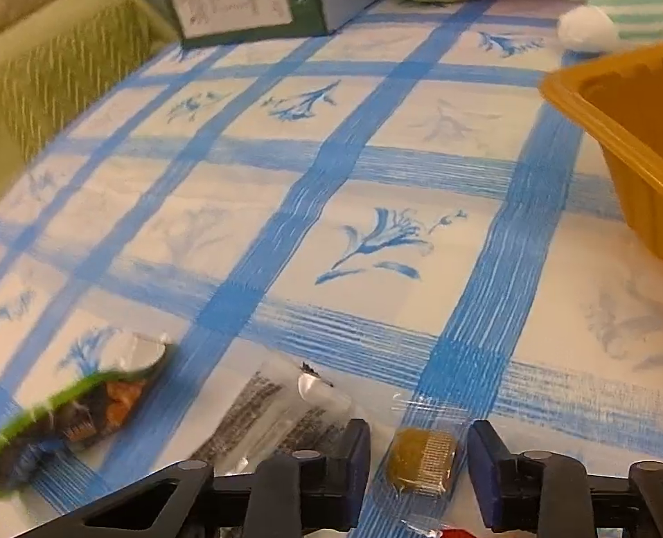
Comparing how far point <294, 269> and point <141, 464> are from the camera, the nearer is point <141, 464>.
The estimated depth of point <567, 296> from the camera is 0.192 meters.
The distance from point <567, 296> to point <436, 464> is 0.089 meters.
